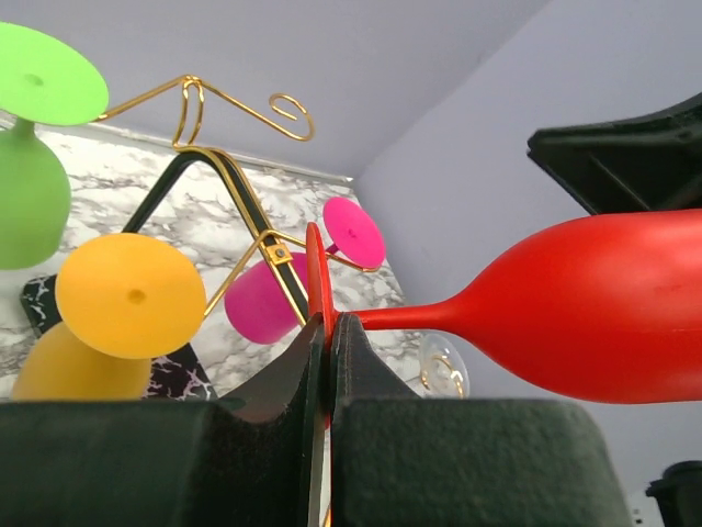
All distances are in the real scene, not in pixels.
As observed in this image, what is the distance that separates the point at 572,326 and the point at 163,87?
319 millimetres

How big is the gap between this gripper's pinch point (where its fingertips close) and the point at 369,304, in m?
0.712

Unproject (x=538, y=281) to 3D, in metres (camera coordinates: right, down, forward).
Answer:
(0.066, 0.004, 0.154)

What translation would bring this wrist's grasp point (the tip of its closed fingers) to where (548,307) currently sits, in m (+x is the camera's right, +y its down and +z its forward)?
(0.075, -0.005, 0.001)

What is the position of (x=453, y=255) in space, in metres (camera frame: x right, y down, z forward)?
(0.215, -0.031, 0.938)

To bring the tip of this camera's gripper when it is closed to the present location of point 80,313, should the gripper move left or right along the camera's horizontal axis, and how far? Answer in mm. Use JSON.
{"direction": "left", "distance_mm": 127}

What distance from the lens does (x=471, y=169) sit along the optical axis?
907mm

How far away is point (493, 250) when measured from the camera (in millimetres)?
880

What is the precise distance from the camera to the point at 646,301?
0.460ft

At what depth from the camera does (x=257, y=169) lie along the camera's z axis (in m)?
0.838

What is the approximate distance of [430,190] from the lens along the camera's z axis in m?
0.971

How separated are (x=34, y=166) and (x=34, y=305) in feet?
0.684

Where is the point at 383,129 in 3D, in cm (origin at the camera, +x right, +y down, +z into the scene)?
(6.3, -31.4, 96.3)

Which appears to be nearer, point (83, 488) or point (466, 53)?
point (83, 488)

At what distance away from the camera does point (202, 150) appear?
34.0 centimetres

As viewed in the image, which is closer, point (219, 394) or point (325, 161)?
point (219, 394)

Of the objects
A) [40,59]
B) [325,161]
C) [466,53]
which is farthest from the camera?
[325,161]

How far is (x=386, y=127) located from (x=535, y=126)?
0.314 m

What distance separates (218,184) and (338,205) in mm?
418

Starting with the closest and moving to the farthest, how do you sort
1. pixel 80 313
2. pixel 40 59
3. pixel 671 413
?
pixel 80 313 < pixel 40 59 < pixel 671 413

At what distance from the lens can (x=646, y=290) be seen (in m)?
0.141

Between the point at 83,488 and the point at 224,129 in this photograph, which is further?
the point at 224,129

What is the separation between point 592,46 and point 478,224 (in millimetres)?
371

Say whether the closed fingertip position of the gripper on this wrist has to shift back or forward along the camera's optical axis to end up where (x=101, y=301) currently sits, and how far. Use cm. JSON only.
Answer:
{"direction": "forward", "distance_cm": 6.9}

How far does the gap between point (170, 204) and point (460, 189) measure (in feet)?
1.904

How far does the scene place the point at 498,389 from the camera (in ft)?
2.874

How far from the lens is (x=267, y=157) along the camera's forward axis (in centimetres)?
88.1
